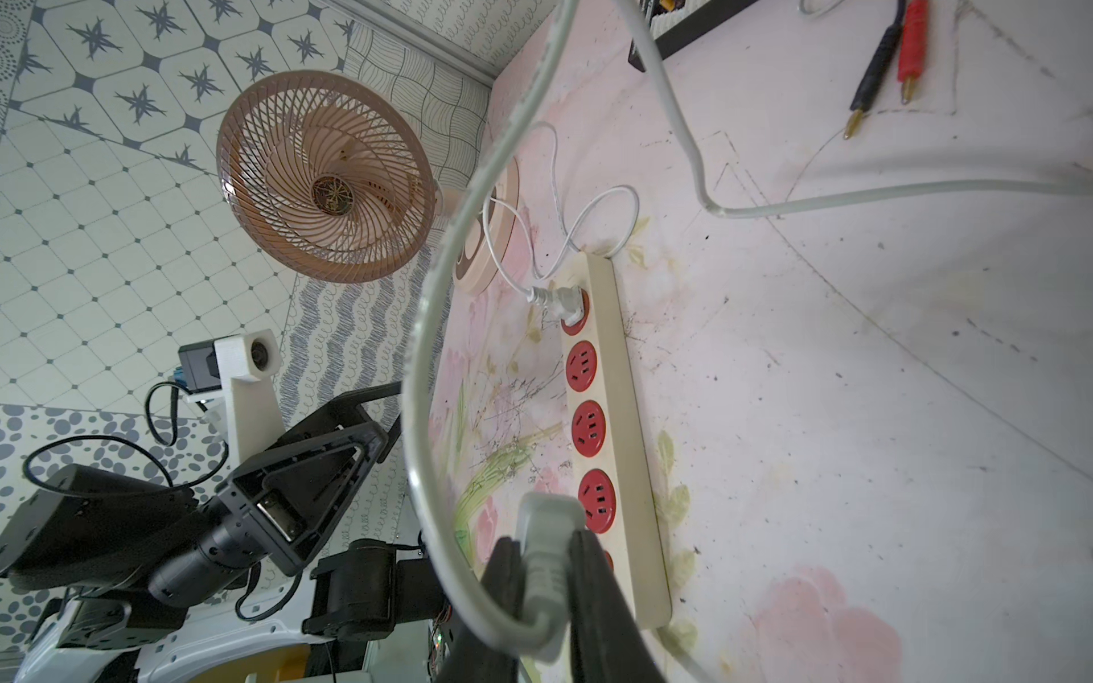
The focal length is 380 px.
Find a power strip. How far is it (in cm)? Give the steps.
Position in the image: (605, 428)
Opposite edges: (574, 447), (641, 436)
Span in the image = √((641 - 574)² + (447 - 436)²) = 68 px
Actual span ≈ 4.8 cm
Distance from the camera = focal length · actual span / span in the image = 380 · 4.8 / 68 = 26.8 cm
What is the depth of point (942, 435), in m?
0.145
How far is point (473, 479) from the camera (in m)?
0.501
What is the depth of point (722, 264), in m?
0.240
